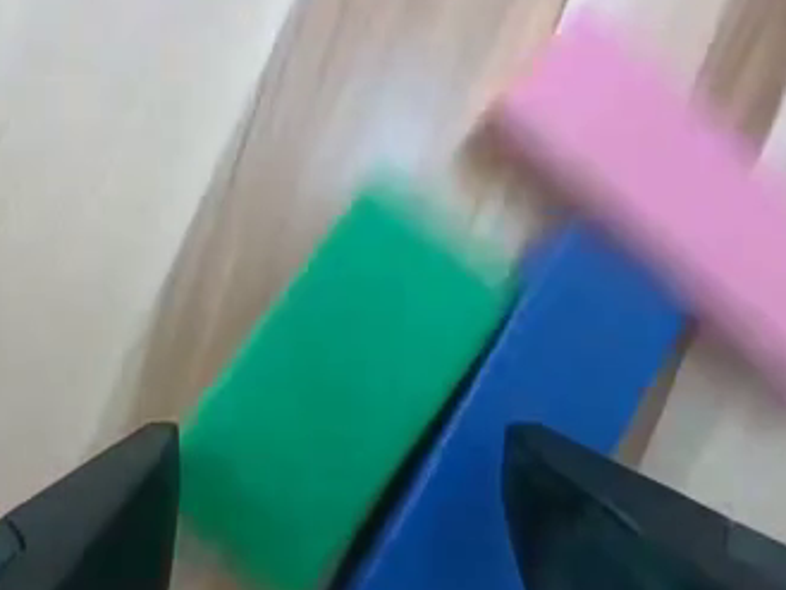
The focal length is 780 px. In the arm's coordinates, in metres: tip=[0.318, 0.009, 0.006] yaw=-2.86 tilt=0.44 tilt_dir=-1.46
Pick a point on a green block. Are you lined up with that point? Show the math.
Green block: at (326, 400)
Spot straight below the gripper: (349, 460)
Gap right in the image ≈ -0.004 m
Gap up in the image ≈ 0.008 m
Image right, in the arm's axes = (cos(yaw), sin(yaw)) = (cos(-2.86), sin(-2.86)) = (-0.961, -0.278)
Image up, in the arm's axes = (-sin(yaw), cos(yaw)) = (0.278, -0.961)
Move = gap right × image right + gap up × image up = -0.004 × (-0.961, -0.278) + 0.008 × (0.278, -0.961) = (0.006, -0.007) m
Goal = tip + move = (0.318, 0.009) + (0.006, -0.007) = (0.324, 0.002) m
Distance to move = √(0.006² + (-0.007)²) = 0.009 m
Lined up (within 0.02 m)? 0.009 < 0.02, so yes
